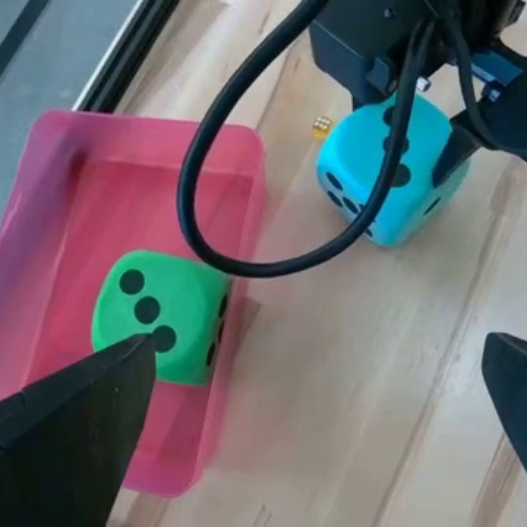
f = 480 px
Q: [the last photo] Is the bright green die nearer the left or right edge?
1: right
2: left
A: 2
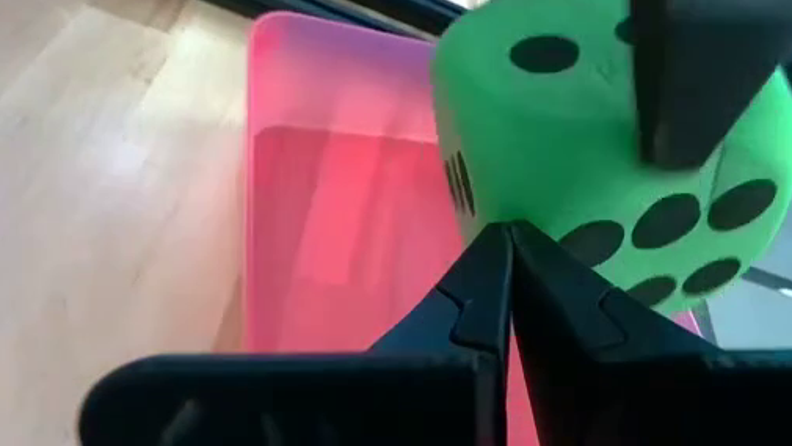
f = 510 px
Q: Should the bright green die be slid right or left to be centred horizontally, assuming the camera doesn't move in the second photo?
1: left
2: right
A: 1
